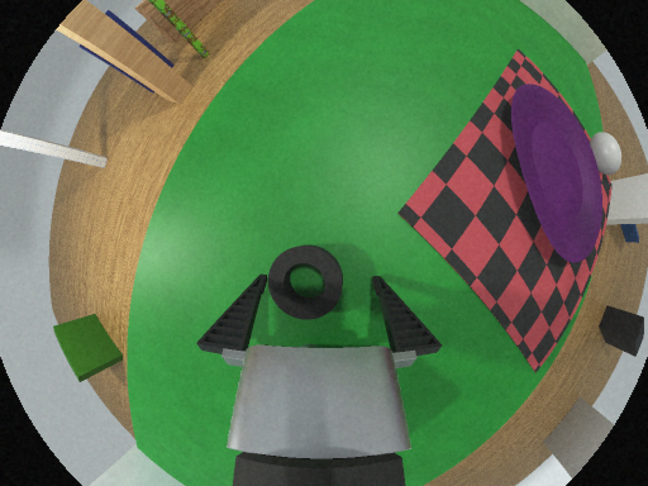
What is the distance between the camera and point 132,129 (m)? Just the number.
1.012
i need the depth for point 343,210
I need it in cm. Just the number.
17.2
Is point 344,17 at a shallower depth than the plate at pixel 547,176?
No
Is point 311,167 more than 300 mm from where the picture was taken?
No
